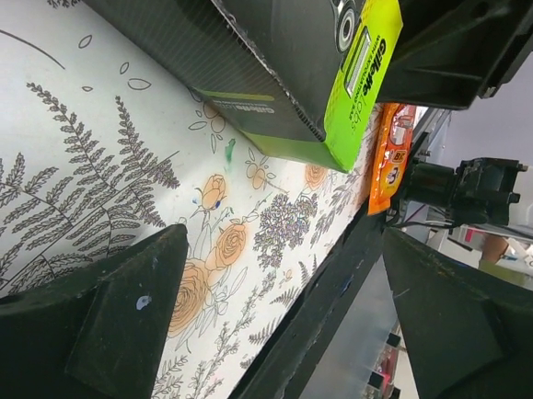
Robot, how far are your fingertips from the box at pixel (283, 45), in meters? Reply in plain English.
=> Distance from the claw tips to the box at pixel (283, 45) is estimated at 0.073 m.
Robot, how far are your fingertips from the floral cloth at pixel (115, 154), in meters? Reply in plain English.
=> Distance from the claw tips to the floral cloth at pixel (115, 154) is estimated at 0.072 m.
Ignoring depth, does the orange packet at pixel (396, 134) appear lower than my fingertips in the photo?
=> No.
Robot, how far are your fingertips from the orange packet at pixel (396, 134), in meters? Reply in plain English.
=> Distance from the claw tips to the orange packet at pixel (396, 134) is estimated at 0.271 m.
